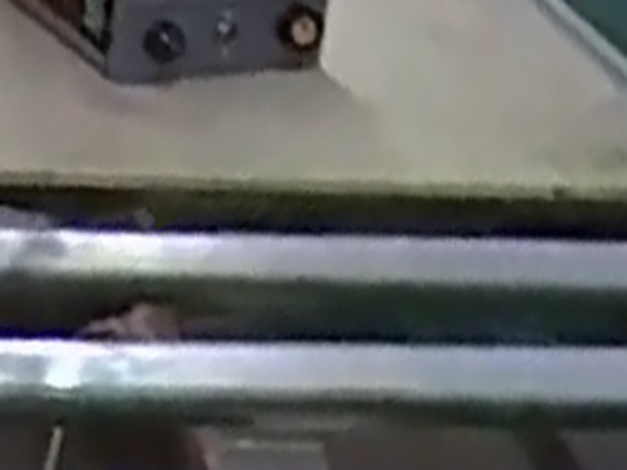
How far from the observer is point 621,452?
3.802 ft

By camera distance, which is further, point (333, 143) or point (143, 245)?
point (333, 143)

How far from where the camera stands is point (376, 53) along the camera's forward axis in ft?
4.581

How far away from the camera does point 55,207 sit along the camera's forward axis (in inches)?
46.17

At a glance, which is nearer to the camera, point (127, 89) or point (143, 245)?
point (143, 245)

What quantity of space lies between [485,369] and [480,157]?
0.242m

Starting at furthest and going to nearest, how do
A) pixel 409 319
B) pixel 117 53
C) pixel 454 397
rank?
1. pixel 117 53
2. pixel 409 319
3. pixel 454 397

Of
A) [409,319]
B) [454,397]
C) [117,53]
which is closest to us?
[454,397]

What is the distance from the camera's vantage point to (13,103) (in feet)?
3.994

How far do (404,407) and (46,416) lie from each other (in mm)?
222

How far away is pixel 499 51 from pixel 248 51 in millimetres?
353

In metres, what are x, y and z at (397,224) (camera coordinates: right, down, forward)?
(0.059, -0.008, 1.191)

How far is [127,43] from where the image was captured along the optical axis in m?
1.311

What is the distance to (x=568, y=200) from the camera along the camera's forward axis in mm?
1261

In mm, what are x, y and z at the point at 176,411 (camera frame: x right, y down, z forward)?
(-83, 107, 1013)

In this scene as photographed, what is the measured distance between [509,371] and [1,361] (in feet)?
1.033

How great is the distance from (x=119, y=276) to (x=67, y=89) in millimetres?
228

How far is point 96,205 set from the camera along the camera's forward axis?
1.190 metres

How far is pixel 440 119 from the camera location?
128.1 cm

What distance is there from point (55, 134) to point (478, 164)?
12.48 inches

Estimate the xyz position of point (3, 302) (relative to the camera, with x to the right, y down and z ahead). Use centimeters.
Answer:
(-20.4, 4.5, 108.3)

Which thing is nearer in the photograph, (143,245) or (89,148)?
(143,245)

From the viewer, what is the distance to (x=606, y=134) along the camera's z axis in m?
1.332
